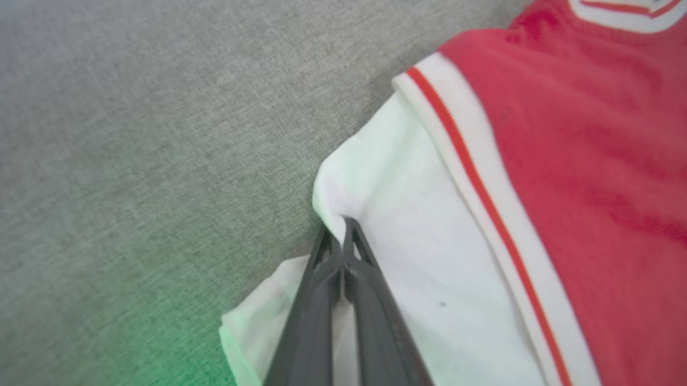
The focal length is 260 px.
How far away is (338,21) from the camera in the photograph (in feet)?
0.371

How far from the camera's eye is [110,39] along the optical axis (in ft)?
0.338

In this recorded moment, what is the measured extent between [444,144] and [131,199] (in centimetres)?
12.0

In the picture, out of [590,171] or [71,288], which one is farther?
[590,171]

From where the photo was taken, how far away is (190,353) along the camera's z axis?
0.089 m

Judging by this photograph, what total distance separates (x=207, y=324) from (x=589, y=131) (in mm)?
171

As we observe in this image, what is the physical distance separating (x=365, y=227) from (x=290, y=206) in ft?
0.095

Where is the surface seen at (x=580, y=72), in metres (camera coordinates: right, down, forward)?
(0.112, -0.054, 0.118)

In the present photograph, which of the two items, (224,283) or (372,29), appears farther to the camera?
(372,29)

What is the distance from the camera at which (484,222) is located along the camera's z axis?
105 mm

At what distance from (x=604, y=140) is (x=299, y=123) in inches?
5.08

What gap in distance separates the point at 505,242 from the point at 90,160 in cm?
16.2

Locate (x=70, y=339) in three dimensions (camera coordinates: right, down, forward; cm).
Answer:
(-9.4, 5.3, 8.5)

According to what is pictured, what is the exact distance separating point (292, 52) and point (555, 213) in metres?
0.128

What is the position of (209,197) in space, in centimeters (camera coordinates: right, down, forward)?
(-4.9, 0.4, 9.7)

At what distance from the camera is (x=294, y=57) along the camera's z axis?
10.8 cm

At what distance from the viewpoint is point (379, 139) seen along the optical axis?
105 mm

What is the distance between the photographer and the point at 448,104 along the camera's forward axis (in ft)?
0.354

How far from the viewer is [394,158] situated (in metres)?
0.105

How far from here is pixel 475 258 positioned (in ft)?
0.337
